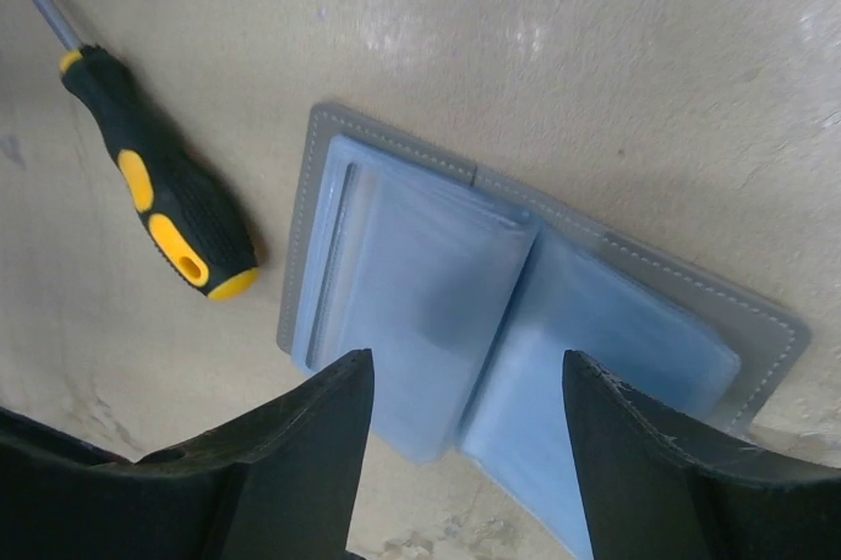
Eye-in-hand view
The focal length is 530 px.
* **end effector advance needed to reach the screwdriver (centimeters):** 6.0
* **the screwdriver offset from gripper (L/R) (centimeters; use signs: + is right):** -9.8
